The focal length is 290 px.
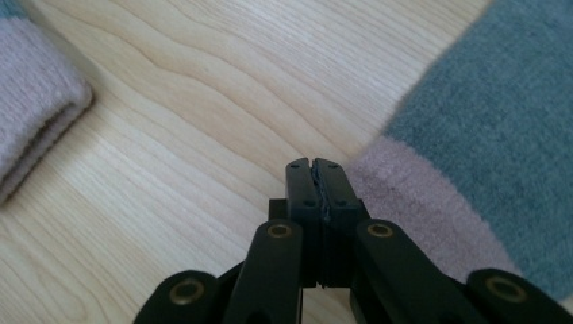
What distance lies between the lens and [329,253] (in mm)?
76

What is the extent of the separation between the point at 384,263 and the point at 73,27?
0.18 m

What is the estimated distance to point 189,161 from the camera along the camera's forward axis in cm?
13.2

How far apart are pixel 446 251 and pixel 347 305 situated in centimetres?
4.5

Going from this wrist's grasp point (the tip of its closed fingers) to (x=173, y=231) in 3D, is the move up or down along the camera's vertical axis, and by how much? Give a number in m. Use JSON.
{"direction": "down", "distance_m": 0.024}

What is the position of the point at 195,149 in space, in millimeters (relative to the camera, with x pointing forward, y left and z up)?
(133, 41, 6)

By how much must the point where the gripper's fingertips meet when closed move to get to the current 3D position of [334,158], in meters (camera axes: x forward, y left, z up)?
(0.013, -0.012, 0.008)

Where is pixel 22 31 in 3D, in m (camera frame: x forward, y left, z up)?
(0.130, 0.118, 0.058)

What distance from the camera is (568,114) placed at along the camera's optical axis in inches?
4.52

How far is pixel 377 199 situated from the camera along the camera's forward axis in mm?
122

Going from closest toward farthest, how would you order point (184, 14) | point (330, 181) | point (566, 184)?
1. point (330, 181)
2. point (566, 184)
3. point (184, 14)

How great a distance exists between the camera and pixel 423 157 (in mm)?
121

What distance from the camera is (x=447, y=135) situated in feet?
0.40

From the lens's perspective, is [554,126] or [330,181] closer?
[330,181]

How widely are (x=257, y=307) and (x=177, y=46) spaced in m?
0.13

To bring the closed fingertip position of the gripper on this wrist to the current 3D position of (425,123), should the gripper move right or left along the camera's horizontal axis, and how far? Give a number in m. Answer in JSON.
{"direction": "right", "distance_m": 0.049}

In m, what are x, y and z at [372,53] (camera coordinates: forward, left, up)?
(0.129, -0.038, 0.048)

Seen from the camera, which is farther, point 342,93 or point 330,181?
point 342,93

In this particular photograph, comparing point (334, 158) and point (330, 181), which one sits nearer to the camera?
point (330, 181)

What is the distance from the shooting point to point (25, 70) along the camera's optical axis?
12.4 centimetres

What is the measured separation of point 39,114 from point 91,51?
0.04m

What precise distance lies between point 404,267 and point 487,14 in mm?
125

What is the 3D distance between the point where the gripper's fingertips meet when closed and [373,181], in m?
0.03

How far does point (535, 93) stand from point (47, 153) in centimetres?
21.7

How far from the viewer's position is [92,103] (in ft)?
0.46

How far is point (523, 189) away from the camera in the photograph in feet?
0.37

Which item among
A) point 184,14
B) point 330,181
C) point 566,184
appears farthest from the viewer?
point 184,14
